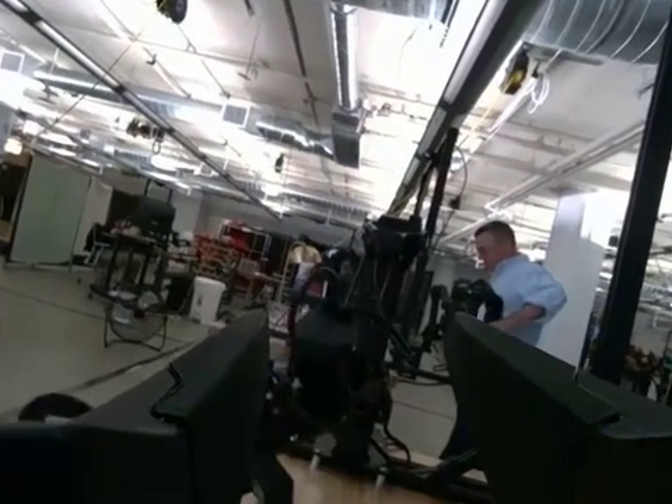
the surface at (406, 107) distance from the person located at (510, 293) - 2.35m
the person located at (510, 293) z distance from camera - 2.14m
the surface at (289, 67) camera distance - 3.88m
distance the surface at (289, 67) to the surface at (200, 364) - 4.14m
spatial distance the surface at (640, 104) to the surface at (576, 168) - 0.85m
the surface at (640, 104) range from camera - 3.27m
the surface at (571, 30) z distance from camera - 2.07m
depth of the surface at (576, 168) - 4.05m
